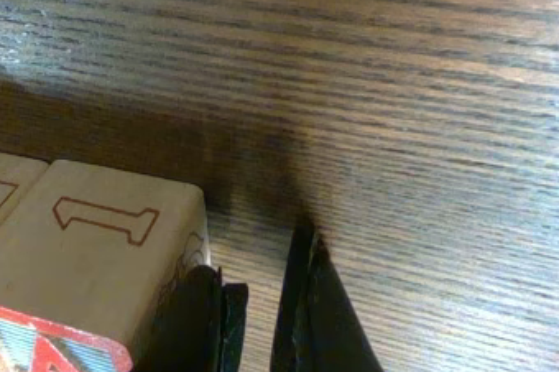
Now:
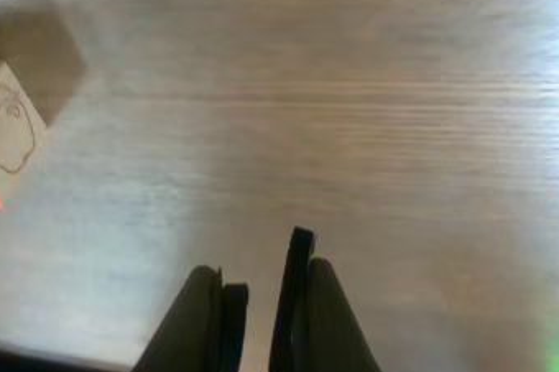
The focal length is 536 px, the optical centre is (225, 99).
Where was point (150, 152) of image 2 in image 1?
hidden
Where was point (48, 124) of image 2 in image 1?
hidden
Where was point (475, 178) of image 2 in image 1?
out of view
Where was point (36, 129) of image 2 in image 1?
hidden
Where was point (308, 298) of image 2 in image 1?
on the gripper
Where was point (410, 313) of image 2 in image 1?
out of view
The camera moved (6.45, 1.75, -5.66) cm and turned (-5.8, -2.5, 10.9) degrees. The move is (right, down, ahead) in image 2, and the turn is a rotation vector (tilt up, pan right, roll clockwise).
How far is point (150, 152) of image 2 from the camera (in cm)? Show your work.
Same point in image 1: hidden, so can't triangulate
Depth by eye ≈ 16.7 cm
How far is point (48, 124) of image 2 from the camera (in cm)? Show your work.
Same point in image 1: hidden, so can't triangulate
Depth by eye ≈ 16.8 cm
